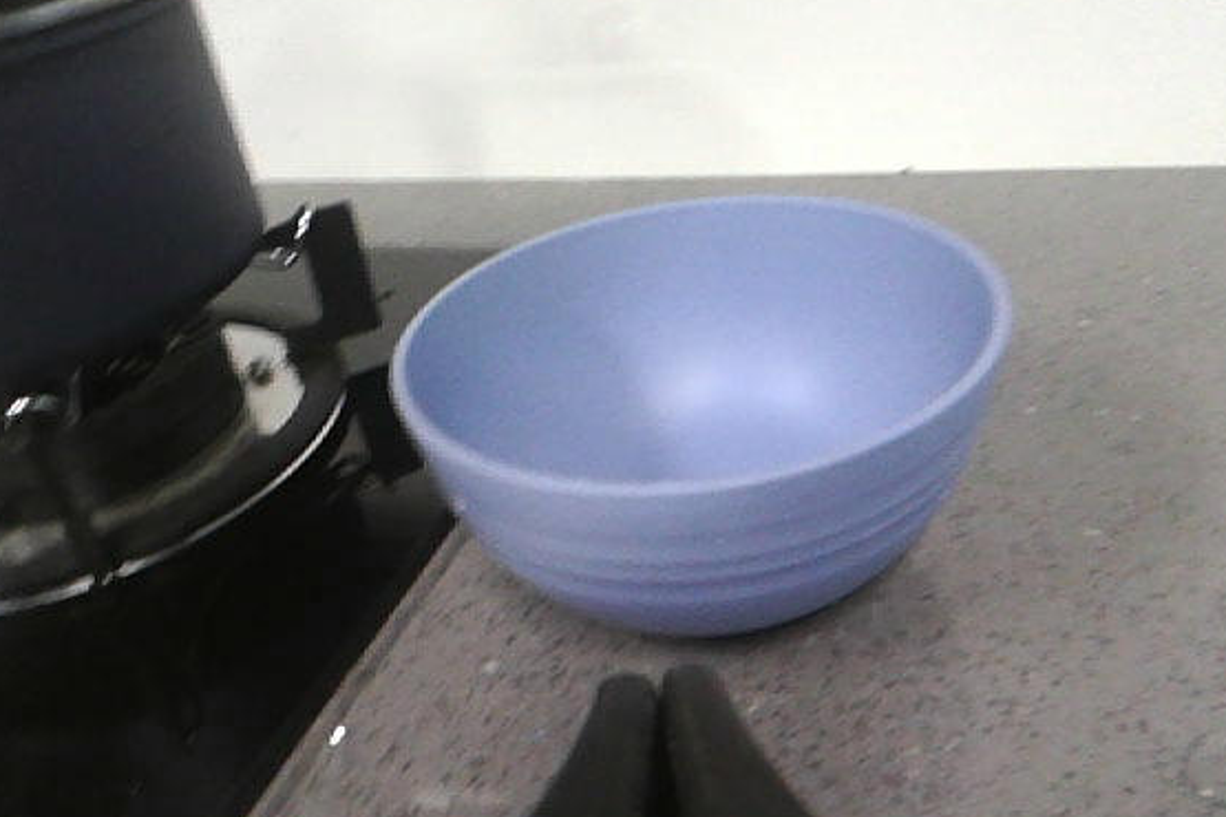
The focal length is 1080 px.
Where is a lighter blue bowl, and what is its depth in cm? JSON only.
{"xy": [699, 411], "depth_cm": 33.3}
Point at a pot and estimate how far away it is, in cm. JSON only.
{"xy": [107, 213], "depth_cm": 28.6}
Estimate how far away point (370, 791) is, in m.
0.25
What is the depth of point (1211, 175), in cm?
47.2
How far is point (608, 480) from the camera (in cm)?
32.0
